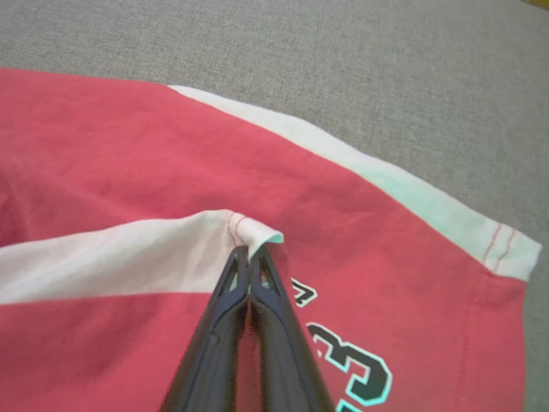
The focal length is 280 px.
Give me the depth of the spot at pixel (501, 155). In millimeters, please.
approximately 152 millimeters
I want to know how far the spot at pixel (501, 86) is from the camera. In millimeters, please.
approximately 173 millimeters
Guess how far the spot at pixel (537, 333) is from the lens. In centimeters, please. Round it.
approximately 12 centimeters
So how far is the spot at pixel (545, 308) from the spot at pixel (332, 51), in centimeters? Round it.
approximately 16 centimeters
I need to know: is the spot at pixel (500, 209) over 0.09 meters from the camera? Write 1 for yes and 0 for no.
1
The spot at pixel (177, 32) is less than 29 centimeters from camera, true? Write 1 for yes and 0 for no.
1
